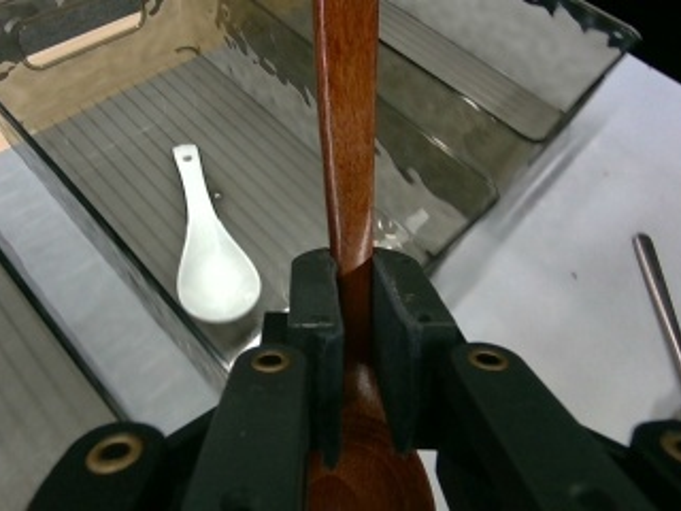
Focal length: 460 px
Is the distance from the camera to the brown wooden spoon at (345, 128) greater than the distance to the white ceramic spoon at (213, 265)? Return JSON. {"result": false}
